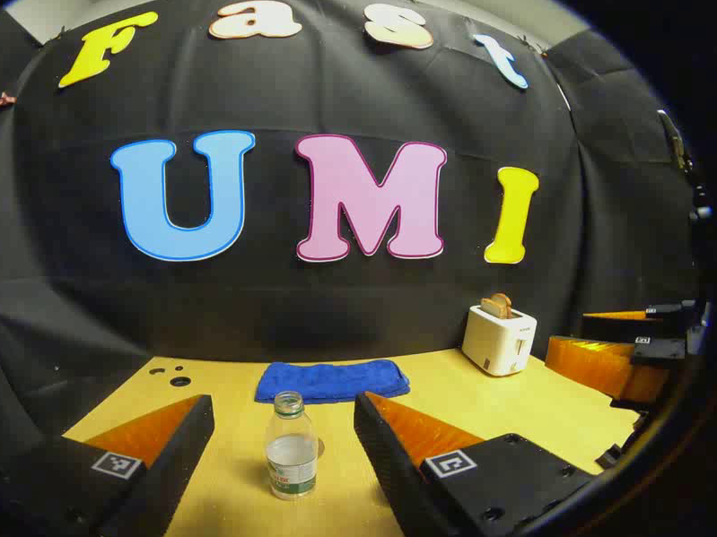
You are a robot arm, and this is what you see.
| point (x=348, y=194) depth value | 595 millimeters. |
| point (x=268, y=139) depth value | 525 millimeters. |
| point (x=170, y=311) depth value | 554 millimeters. |
